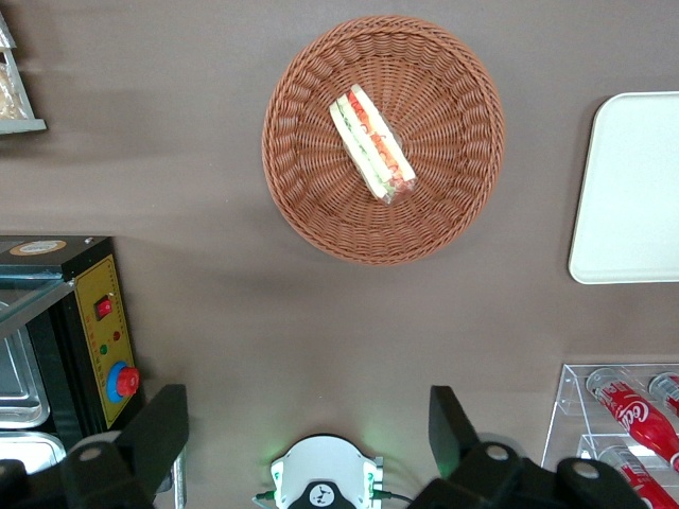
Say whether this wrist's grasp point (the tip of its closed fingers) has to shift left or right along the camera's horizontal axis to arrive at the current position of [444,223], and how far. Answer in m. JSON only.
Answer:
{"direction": "right", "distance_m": 0.147}

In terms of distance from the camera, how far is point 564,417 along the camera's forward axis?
0.708m

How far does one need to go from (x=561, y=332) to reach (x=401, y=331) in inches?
10.04

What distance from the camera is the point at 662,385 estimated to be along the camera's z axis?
0.652 m

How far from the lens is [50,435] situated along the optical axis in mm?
558

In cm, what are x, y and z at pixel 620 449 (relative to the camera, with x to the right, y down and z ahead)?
(44.7, 30.4, 65.8)

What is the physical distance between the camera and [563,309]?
0.635 metres

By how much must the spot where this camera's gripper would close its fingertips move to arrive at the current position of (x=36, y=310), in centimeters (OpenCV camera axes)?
(-30.7, 0.0, 26.3)

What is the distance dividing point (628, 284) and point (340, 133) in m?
0.495

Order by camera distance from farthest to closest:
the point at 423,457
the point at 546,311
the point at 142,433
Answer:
1. the point at 423,457
2. the point at 546,311
3. the point at 142,433

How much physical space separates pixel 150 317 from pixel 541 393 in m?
0.651

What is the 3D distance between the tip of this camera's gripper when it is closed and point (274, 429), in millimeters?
612

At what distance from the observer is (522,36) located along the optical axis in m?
0.502

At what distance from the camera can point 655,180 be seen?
563mm

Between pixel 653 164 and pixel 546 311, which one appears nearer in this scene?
pixel 653 164

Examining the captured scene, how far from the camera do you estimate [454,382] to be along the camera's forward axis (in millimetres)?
681

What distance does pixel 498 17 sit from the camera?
0.495m

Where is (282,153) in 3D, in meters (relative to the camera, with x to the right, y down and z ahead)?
(-0.075, -0.134, 0.516)

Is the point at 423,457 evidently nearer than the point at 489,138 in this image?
No

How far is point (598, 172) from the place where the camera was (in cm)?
55.9

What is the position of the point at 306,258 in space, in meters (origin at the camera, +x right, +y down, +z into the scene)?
(-0.053, -0.003, 0.603)

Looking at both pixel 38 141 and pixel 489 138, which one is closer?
pixel 489 138

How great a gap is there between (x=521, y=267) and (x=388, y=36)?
0.370 metres

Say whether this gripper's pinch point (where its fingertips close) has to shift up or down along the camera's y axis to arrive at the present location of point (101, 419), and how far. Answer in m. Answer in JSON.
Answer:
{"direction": "down", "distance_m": 0.165}

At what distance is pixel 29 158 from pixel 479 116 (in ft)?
1.938

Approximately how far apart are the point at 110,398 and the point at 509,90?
2.233 ft

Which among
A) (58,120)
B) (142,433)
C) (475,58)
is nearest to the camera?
(142,433)
